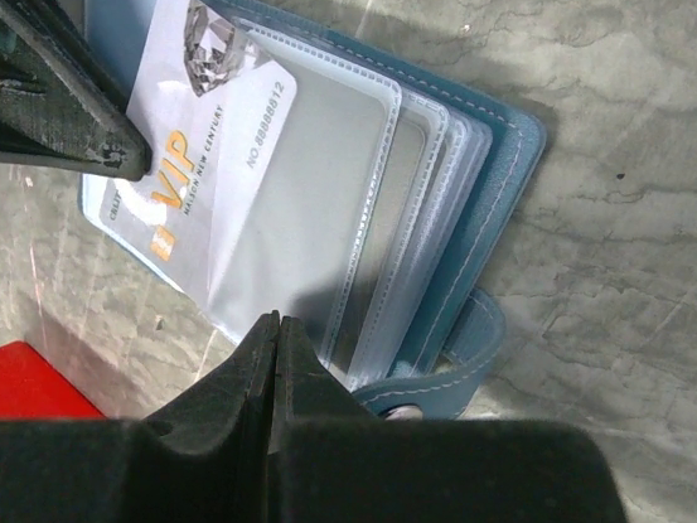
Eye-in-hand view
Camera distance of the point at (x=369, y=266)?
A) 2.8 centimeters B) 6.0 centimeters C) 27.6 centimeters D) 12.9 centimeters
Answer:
D
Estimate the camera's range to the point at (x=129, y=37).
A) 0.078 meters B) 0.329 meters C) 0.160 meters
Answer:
C
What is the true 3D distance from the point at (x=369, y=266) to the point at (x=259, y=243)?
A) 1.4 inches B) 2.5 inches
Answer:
A
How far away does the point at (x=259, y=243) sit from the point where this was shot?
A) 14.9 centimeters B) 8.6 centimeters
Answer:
A
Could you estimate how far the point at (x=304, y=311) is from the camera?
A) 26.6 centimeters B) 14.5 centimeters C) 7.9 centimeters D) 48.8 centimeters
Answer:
B
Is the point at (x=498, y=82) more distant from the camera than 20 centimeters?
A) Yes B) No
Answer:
B
